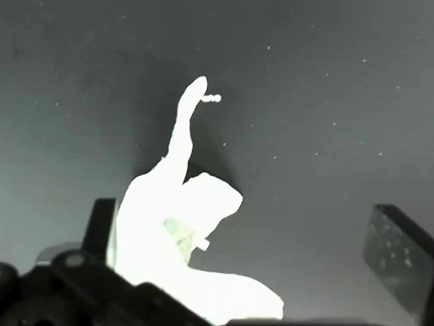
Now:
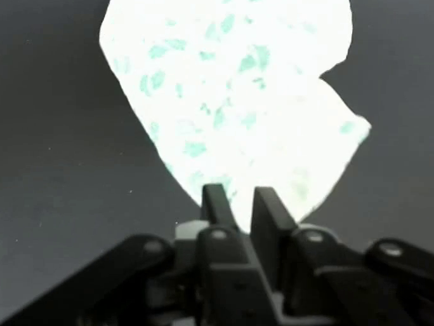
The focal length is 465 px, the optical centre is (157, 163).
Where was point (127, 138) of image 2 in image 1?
[210, 32]
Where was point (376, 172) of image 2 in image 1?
out of view
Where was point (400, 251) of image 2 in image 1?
on the gripper
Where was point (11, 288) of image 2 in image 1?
[36, 150]
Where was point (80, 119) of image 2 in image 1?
out of view
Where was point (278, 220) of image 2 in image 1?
on the gripper
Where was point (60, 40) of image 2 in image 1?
out of view
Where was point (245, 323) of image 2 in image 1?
on the gripper
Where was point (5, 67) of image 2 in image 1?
out of view
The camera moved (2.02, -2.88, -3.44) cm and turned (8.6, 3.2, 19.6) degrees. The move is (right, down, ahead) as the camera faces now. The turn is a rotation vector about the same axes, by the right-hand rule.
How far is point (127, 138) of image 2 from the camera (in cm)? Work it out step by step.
Same point in image 1: (210, 32)
Lens distortion: small
With the camera's turn undone = (210, 32) rotated by (-8.6, -3.2, -19.6) degrees = (149, 98)
Parallax in y = 98 - 138 = -40 px
Pixels from centre = 98 - 163 = -65 px
Depth = (focal length × move down - pixels from centre × move ahead) / parallax = (465 × (-2.88) - (-65) × (-3.44)) / (-40) = (-1339.2 - 223.6) / (-40) = -1562.8 / (-40) = 39.1 cm
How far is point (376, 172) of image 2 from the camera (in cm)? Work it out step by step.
Same point in image 1: out of view, so can't triangulate
Estimated depth ≈ 43.3 cm
